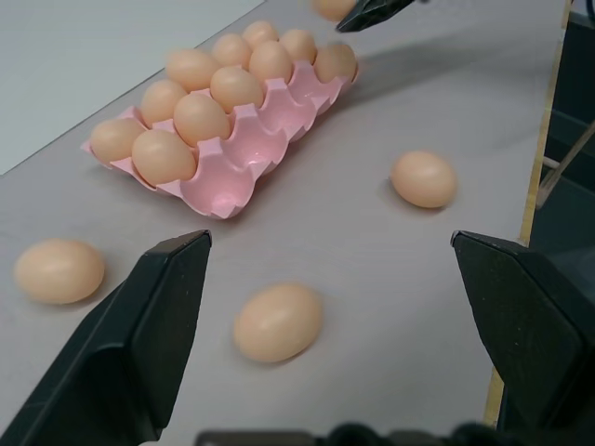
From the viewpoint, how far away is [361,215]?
0.855 ft

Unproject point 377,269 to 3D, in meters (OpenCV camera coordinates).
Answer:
(0.050, 0.028, 0.232)

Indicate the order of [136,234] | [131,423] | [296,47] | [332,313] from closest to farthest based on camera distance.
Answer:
[131,423], [332,313], [136,234], [296,47]

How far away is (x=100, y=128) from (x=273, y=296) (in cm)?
18.1

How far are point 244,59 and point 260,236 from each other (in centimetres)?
17.7

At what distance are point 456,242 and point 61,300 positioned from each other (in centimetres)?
21.5

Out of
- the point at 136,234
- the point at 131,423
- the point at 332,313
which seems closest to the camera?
the point at 131,423

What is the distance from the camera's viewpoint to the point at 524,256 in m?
0.08

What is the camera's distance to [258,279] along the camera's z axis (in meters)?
0.23

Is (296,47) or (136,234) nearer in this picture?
(136,234)

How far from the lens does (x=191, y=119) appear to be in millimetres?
265

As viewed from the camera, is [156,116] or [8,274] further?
[156,116]

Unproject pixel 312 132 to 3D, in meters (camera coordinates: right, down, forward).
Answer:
(0.013, -0.082, 0.323)

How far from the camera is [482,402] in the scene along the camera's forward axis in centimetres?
18.3

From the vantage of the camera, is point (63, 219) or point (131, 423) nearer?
point (131, 423)

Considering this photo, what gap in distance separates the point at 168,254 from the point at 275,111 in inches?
9.59

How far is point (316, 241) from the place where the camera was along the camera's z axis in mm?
247

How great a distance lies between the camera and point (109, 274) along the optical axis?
0.23 m

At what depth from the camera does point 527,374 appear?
7.2 cm

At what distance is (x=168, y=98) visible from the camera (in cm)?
28.1

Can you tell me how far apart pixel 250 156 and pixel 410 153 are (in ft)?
0.39

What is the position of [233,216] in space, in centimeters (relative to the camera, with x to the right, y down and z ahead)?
(-4.6, -0.6, 26.2)

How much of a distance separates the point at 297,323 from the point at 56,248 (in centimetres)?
14.3
